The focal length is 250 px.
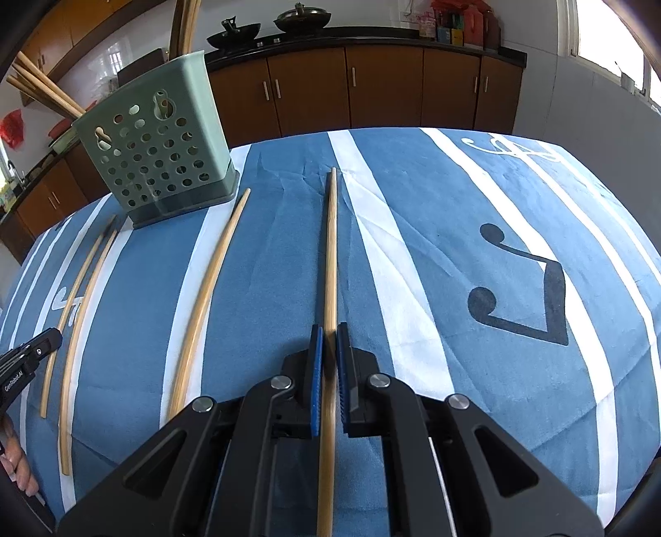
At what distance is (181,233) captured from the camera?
0.657ft

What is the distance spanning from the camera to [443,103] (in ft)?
3.71

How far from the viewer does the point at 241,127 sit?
1.15 metres

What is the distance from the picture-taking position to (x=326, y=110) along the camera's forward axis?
1.15m

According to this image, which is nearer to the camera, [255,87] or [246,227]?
[246,227]

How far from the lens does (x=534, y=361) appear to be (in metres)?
0.10

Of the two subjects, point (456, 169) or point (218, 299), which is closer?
point (218, 299)

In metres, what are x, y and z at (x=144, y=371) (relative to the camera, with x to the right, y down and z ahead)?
(-0.118, 0.066, 0.121)

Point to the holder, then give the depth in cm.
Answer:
(157, 149), 16.3 cm

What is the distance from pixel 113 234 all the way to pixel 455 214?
361mm

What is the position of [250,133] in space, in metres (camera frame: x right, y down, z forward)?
(-0.426, -0.721, 1.185)

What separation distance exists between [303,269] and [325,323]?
4.3cm

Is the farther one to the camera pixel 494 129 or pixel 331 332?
pixel 494 129

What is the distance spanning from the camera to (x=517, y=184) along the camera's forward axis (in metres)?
0.21

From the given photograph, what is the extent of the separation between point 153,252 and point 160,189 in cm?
6.1

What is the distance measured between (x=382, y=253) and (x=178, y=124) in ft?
0.61

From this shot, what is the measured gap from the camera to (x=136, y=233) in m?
0.21

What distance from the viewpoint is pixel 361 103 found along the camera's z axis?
44.64 inches
